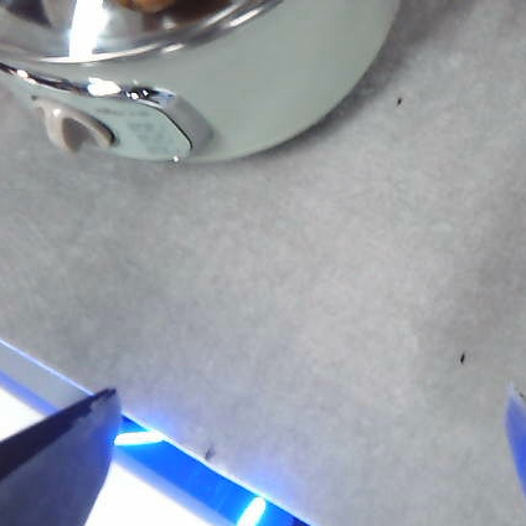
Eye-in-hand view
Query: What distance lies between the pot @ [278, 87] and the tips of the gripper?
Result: The pot @ [278, 87] is 196 mm away.
